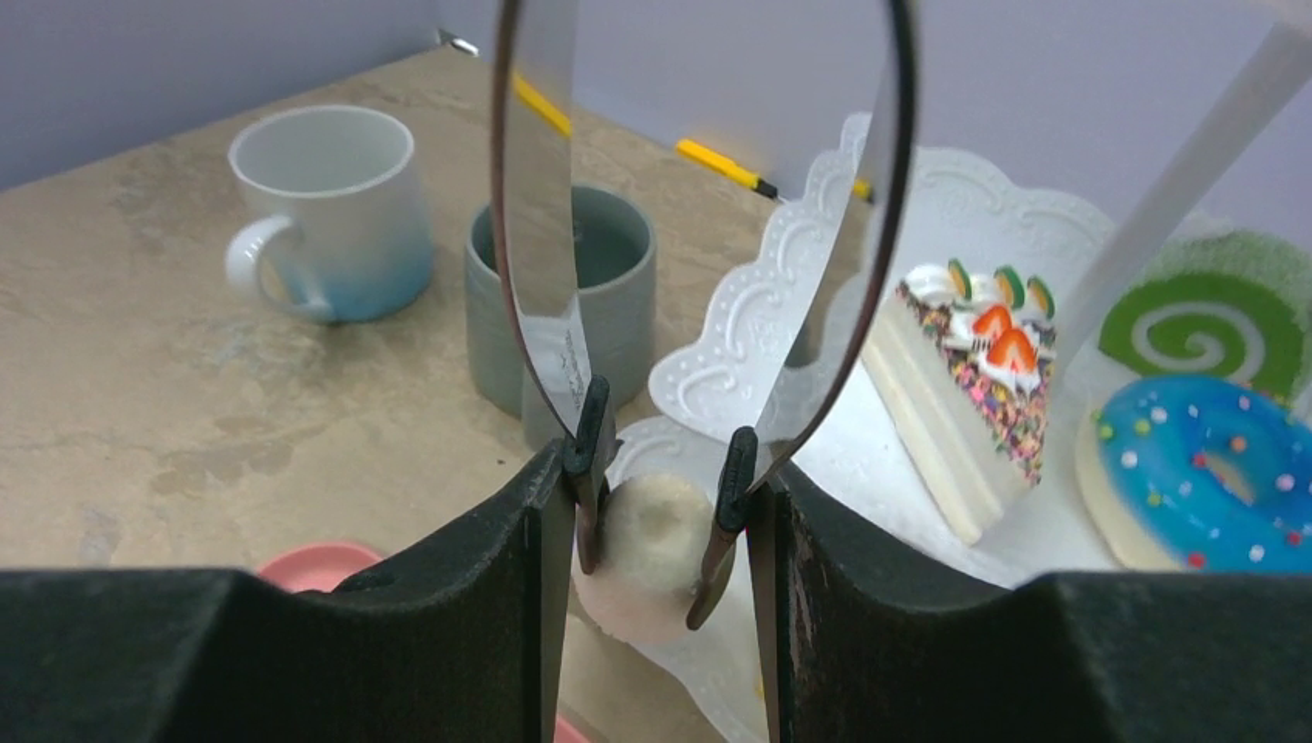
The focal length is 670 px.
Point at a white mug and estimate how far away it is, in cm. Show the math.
Location: (321, 158)
Endpoints: (330, 106), (330, 321)
Apparent size = 321 − 106 = 215 px
Real size ≈ 11.8 cm
Distance from the camera = focal length × real size ÷ apparent size = 670 × 11.8 ÷ 215 = 36.8 cm
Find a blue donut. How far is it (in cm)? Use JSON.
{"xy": [1182, 421], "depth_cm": 17.4}
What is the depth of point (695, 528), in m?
0.138
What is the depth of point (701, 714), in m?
0.262
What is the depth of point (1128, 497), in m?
0.168
